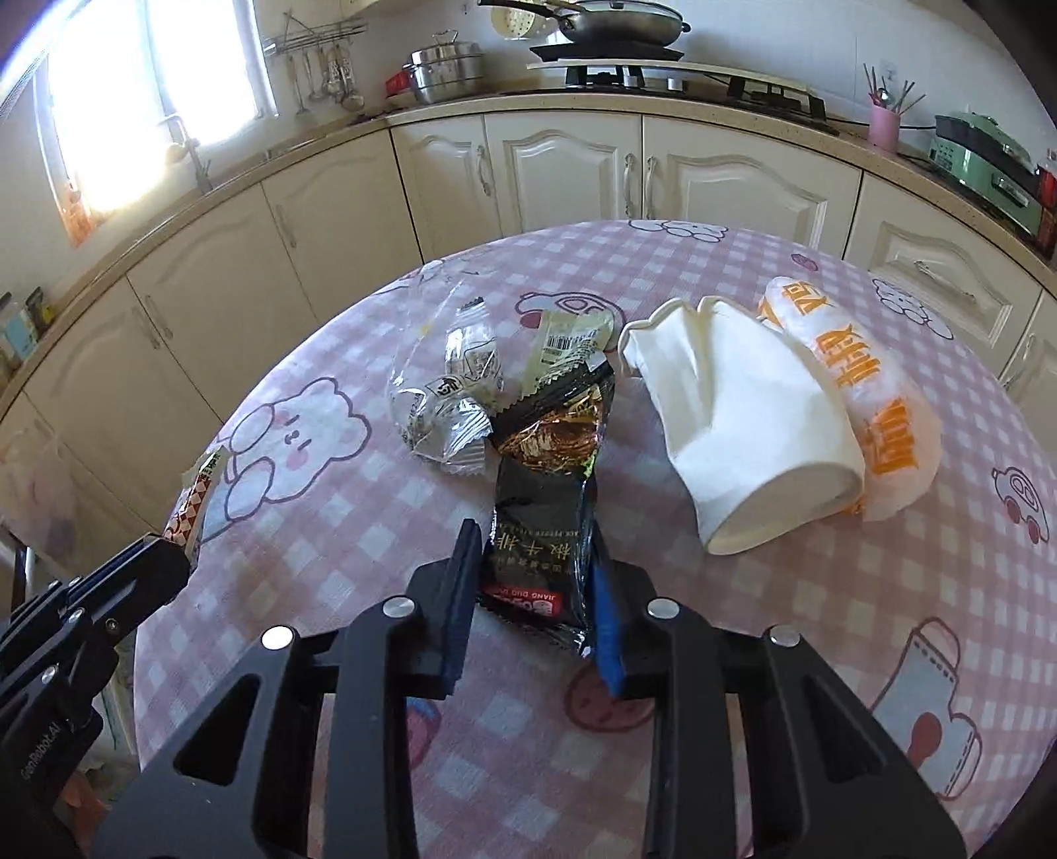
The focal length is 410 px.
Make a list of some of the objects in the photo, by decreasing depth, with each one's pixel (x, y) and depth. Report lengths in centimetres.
1. clear plastic wrapper: [424, 278], 25.9 cm
2. crumpled white paper cup: [763, 443], 9.1 cm

